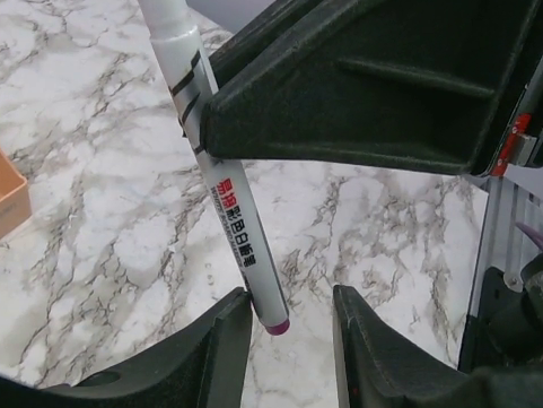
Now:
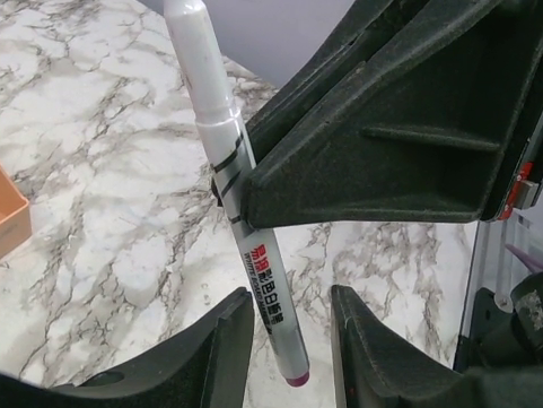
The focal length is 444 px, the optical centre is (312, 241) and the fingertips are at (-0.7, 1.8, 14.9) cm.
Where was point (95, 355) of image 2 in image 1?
[98, 335]
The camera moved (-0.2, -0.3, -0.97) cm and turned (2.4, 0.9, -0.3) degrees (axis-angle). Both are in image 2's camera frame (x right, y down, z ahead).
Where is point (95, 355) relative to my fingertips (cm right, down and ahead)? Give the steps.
In image 1: (98, 335)
Lens distortion: small
Without the rotation = (98, 335) rotated by (-2.4, -0.9, 0.3) degrees = (87, 354)
Shift in x = 87 - 95 = -8 px, too small to triangulate
Estimated depth: about 34.9 cm
Right of the camera: about -17.2 cm
Down from the camera: about 9.1 cm
Offset = (right, down, depth) - fingertips = (-17.2, 9.1, 34.9) - (-0.7, 1.8, 14.9) = (-16.5, 7.3, 20.0) cm
Between the fingers? no
